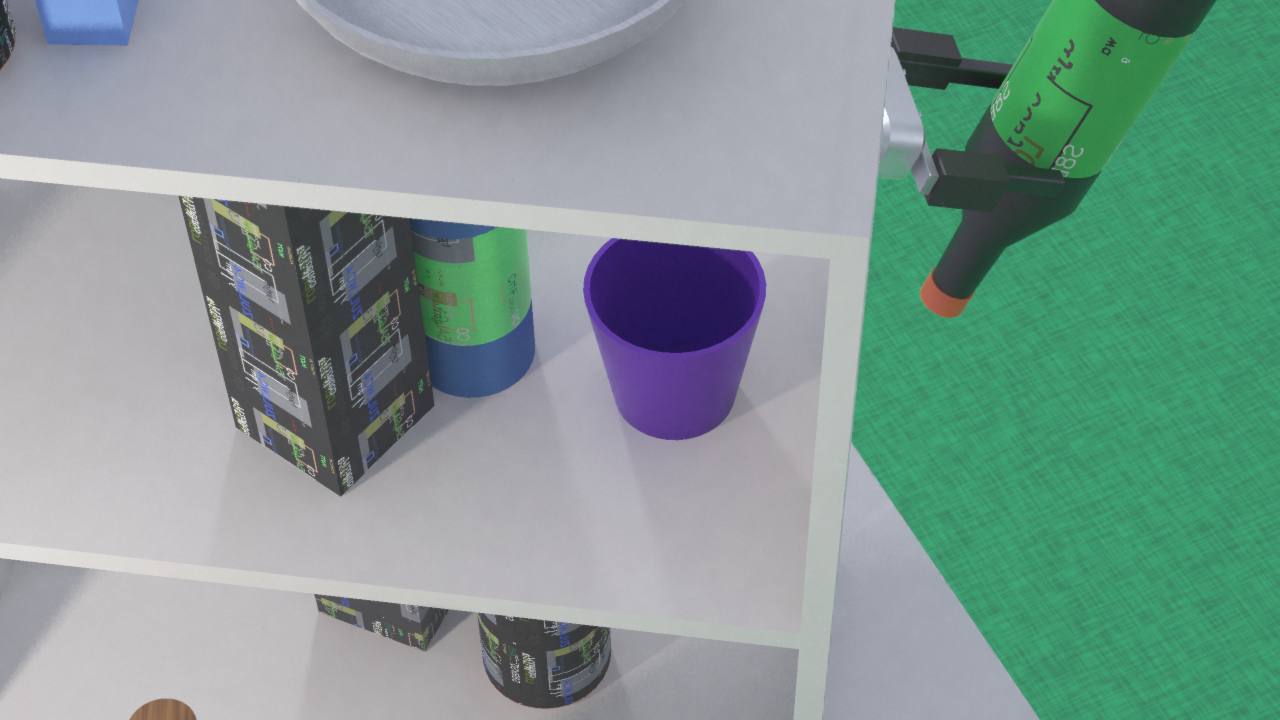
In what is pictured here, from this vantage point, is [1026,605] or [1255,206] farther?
[1255,206]

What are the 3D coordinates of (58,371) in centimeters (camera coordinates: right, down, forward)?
(-28.4, 0.6, 112.3)

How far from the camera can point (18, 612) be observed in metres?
1.351

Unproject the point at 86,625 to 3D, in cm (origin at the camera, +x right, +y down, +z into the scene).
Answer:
(-32.4, 15.5, 134.5)

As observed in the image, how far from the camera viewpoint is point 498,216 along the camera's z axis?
2.736ft

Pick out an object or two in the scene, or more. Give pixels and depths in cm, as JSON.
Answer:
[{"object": "bottle", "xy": [1062, 121], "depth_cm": 129.0}]

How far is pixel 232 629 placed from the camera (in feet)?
4.404

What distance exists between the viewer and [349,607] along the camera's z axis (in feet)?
4.355

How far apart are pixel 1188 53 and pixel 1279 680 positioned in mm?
901

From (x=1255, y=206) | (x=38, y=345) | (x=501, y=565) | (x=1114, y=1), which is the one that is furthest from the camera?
(x=1255, y=206)

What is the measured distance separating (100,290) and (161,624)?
26.9cm

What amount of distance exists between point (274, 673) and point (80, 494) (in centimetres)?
27.8

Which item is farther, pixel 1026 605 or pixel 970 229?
pixel 1026 605

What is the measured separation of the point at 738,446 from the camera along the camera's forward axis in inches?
42.89

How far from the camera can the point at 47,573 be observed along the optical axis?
1368 millimetres

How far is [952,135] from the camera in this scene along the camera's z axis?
9.123 feet

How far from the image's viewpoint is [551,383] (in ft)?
3.657

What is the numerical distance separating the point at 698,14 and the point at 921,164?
1.351 ft
